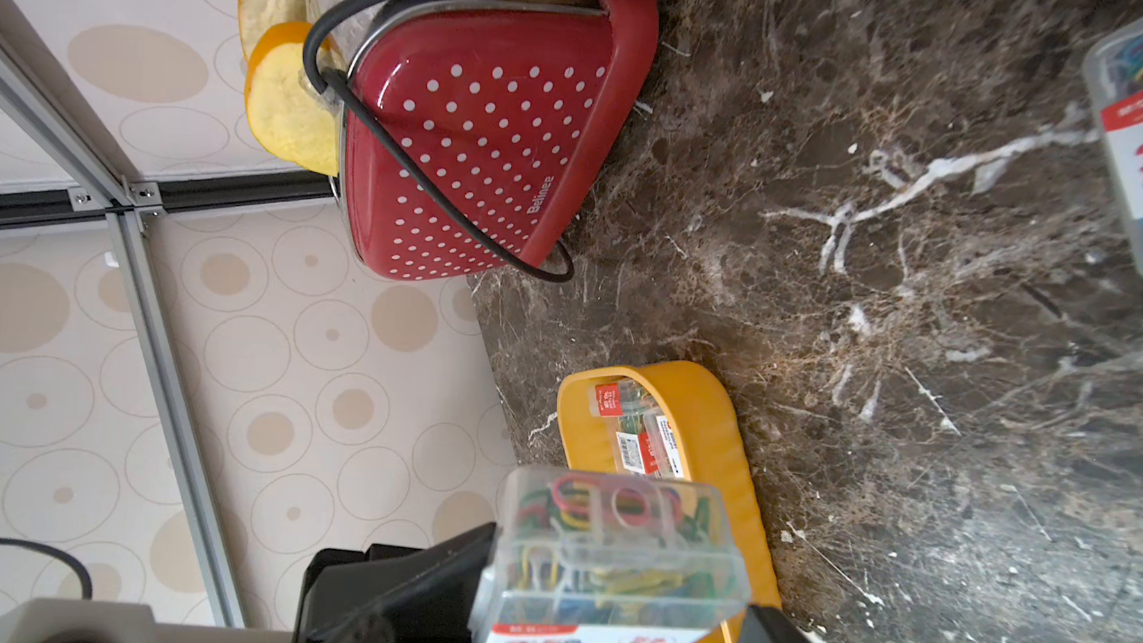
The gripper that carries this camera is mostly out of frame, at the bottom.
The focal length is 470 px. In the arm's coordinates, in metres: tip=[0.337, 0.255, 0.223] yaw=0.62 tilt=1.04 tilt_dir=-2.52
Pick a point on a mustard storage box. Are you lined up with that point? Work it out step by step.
Mustard storage box: at (715, 416)
Where the gripper would land, going straight down: (583, 625)
Gap right in the image ~ -0.122 m (as if seen from straight overhead; perspective puts the point's pixel right of the landing spot)
Gap up in the image ~ -0.074 m (as if seen from straight overhead; perspective puts the point's pixel above the landing spot)
Image right, in the arm's axes = (cos(yaw), sin(yaw)) = (cos(0.62), sin(0.62)) = (0.814, 0.581)
Image up, in the arm's axes = (-sin(yaw), cos(yaw)) = (-0.581, 0.814)
Move = gap right * image right + gap up * image up = -0.122 * (0.814, 0.581) + (-0.074) * (-0.581, 0.814) = (-0.056, -0.131) m
New position = tip + move = (0.337, 0.255) + (-0.056, -0.131) = (0.281, 0.124) m
Distance to move = sqrt((-0.056)**2 + (-0.131)**2) = 0.142 m
Lined up (within 0.02 m)? 0.142 >= 0.02, so no
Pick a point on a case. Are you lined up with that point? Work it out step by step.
Case: at (606, 567)
Where the gripper would land, going straight down: (583, 625)
Gap right in the image ~ 0.002 m
Gap up in the image ~ 0.015 m
Image right, in the arm's axes = (cos(yaw), sin(yaw)) = (cos(0.62), sin(0.62)) = (0.814, 0.581)
Image up, in the arm's axes = (-sin(yaw), cos(yaw)) = (-0.581, 0.814)
Move = gap right * image right + gap up * image up = 0.002 * (0.814, 0.581) + 0.015 * (-0.581, 0.814) = (-0.007, 0.013) m
New position = tip + move = (0.337, 0.255) + (-0.007, 0.013) = (0.330, 0.268) m
Distance to move = sqrt((-0.007)**2 + 0.013**2) = 0.015 m
Lined up (within 0.02 m)? 0.015 < 0.02, so yes
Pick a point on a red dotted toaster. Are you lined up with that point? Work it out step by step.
Red dotted toaster: at (491, 147)
Where the gripper would land, going straight down: (583, 625)
Gap right in the image ~ -0.264 m
Gap up in the image ~ 0.071 m
Image right, in the arm's axes = (cos(yaw), sin(yaw)) = (cos(0.62), sin(0.62)) = (0.814, 0.581)
Image up, in the arm's axes = (-sin(yaw), cos(yaw)) = (-0.581, 0.814)
Move = gap right * image right + gap up * image up = -0.264 * (0.814, 0.581) + 0.071 * (-0.581, 0.814) = (-0.256, -0.096) m
New position = tip + move = (0.337, 0.255) + (-0.256, -0.096) = (0.081, 0.159) m
Distance to move = sqrt((-0.256)**2 + (-0.096)**2) = 0.273 m
Lined up (within 0.02 m)? 0.273 >= 0.02, so no
